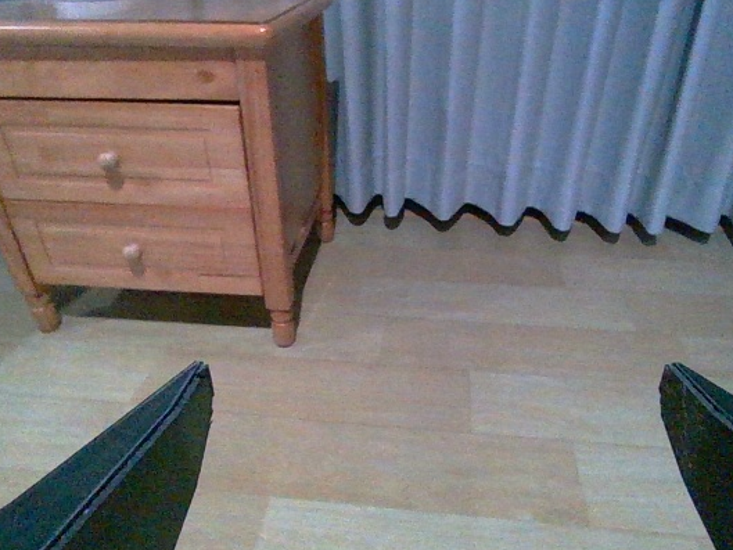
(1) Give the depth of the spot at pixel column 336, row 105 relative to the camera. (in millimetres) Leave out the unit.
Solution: 1011
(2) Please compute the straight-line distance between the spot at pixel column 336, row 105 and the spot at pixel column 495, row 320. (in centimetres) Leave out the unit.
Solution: 49.4
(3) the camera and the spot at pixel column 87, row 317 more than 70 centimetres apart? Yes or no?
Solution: Yes
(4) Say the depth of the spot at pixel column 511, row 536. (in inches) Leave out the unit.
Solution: 25.2
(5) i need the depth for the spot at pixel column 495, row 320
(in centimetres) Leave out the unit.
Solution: 101.8
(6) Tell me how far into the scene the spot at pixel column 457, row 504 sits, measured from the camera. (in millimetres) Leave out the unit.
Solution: 680
